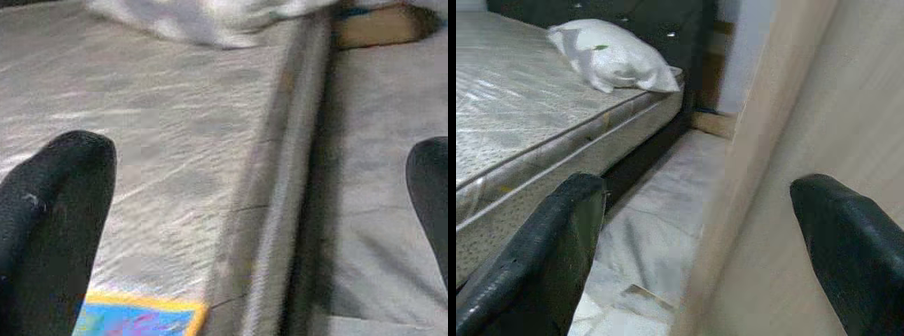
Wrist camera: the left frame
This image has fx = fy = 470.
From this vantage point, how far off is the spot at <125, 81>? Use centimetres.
95.2 centimetres
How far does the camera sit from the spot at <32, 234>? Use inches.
2.6 inches
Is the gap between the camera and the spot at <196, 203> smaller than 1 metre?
yes
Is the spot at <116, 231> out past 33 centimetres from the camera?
yes
